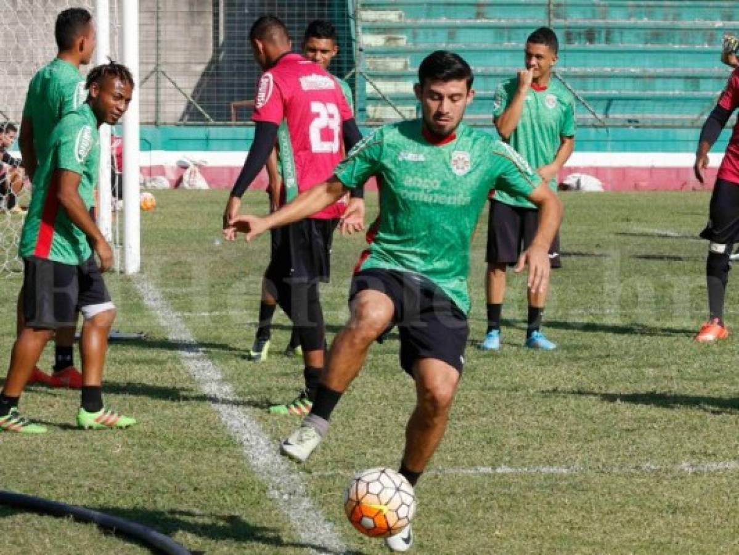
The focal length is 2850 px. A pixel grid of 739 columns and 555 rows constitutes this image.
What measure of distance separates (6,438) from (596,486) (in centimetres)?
332

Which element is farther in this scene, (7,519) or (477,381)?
(477,381)

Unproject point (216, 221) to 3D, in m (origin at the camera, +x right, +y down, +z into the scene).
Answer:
(-2.07, -0.76, 38.37)

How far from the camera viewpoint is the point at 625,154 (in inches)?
2153

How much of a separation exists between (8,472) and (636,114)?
4606 cm

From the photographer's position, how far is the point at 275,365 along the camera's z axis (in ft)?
59.8

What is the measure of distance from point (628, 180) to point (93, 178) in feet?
133

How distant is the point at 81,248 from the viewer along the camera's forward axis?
1442cm

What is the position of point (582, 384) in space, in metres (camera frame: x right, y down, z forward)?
(1.25, 0.63, 16.81)

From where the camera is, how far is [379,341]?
11781mm

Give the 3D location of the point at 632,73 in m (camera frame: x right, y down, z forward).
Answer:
(5.41, -4.20, 58.78)

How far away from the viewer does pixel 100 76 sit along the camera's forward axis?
14.0 m

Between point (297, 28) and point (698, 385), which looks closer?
point (698, 385)

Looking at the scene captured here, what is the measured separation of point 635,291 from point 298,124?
10691 millimetres

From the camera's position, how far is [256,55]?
15641mm

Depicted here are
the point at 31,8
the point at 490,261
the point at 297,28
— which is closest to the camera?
the point at 490,261

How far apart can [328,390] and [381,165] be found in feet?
3.03

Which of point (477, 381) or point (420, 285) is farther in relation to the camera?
point (477, 381)

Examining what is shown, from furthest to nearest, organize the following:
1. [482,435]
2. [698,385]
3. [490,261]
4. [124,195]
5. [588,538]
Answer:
[124,195], [490,261], [698,385], [482,435], [588,538]

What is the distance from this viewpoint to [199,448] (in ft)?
43.8

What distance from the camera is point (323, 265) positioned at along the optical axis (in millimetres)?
15703

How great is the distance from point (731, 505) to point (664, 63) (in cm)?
4916

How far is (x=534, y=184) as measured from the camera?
11.0 meters
